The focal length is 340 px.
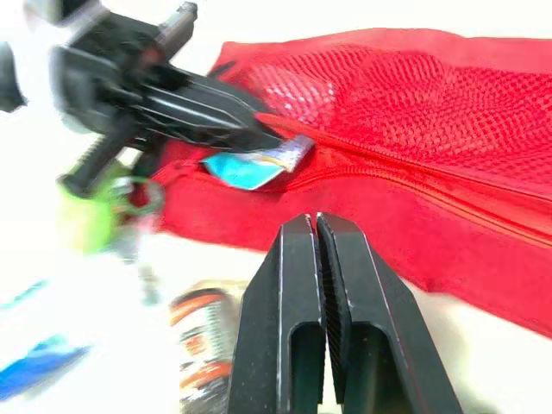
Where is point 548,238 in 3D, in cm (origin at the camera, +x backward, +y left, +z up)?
(-12.2, -10.0, -1.2)

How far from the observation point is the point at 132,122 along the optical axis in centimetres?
15.7

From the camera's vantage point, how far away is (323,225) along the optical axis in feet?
0.28

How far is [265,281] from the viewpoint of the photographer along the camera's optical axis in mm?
69

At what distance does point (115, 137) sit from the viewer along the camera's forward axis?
156 mm

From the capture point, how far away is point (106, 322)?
17.2 cm

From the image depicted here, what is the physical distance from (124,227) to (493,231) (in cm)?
19.3

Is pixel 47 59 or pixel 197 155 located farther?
pixel 197 155

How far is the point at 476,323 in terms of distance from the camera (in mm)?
129

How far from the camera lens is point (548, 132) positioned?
5.22 inches

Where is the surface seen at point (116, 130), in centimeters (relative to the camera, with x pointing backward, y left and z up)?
(-15.5, 7.6, 3.6)

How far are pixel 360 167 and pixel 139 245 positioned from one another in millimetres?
132

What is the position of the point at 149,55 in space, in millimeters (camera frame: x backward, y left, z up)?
(-152, 59, 69)

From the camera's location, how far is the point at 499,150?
0.14 m

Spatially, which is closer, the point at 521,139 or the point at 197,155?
the point at 521,139

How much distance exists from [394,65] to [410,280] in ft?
0.38

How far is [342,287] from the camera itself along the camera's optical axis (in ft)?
0.21

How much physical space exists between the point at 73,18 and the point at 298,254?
15.3 centimetres

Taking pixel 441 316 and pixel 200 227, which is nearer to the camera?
pixel 441 316

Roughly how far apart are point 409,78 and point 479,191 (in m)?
0.07

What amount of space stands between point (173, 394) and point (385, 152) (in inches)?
5.60
